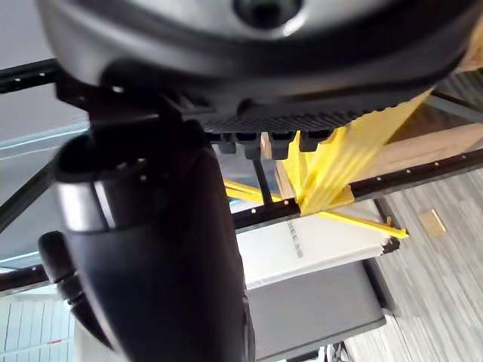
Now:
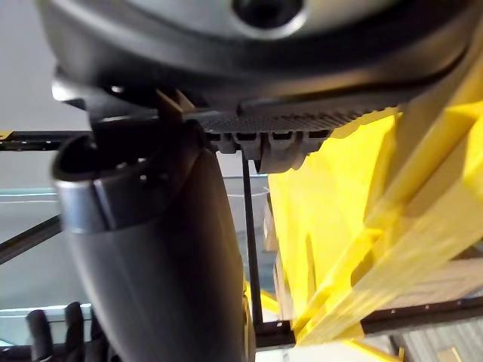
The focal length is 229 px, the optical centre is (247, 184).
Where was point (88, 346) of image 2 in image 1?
hidden
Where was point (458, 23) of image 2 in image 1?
on the gripper
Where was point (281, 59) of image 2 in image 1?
on the gripper
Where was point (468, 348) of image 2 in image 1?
[446, 207]
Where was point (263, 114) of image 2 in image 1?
on the gripper
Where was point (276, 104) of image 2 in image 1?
on the gripper
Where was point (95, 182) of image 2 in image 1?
on the gripper
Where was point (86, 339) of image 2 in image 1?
hidden
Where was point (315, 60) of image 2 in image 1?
on the gripper
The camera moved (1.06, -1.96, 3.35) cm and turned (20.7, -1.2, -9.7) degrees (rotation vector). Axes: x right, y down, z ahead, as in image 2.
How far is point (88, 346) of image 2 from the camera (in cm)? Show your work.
Match in image 1: hidden, so can't triangulate
Estimated depth ≈ 21.7 cm
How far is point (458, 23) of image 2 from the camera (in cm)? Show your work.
Match in image 1: it moves with the camera, so can't triangulate
Estimated depth ≈ 4.7 cm
